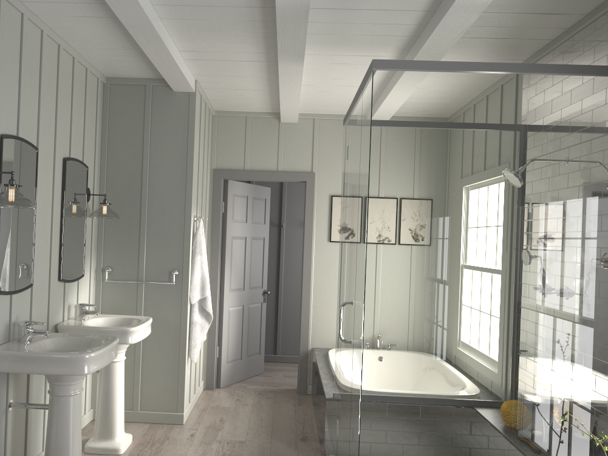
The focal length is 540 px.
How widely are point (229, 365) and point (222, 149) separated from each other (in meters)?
2.20

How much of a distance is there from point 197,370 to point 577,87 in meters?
3.83

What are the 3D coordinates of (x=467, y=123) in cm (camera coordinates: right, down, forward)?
(74, -47, 250)

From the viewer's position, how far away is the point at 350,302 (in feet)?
9.31

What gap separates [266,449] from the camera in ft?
12.6

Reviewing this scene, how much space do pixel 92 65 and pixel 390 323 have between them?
3.00m

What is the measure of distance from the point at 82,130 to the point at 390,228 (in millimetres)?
2549

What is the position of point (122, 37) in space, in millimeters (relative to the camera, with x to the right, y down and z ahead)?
(-1158, -1223, 3387)

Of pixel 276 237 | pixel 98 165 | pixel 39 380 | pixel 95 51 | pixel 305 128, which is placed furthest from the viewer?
pixel 276 237

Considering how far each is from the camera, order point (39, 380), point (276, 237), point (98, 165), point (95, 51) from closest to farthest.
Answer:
point (39, 380), point (95, 51), point (98, 165), point (276, 237)

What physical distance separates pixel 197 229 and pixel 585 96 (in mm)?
2927

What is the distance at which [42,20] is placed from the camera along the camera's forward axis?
314cm

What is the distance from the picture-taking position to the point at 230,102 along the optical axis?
4987 mm

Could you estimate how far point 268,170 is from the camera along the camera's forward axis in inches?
210

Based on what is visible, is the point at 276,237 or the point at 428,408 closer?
the point at 428,408

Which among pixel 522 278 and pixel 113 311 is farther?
pixel 113 311

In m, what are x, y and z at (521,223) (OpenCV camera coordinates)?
(0.98, -0.02, 2.49)

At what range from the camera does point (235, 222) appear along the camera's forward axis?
18.0 ft

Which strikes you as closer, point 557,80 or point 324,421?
point 557,80

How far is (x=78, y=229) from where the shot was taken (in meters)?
3.80

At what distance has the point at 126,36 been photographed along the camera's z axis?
3367 mm

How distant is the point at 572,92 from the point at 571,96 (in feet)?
0.05

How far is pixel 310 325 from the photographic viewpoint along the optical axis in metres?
5.32
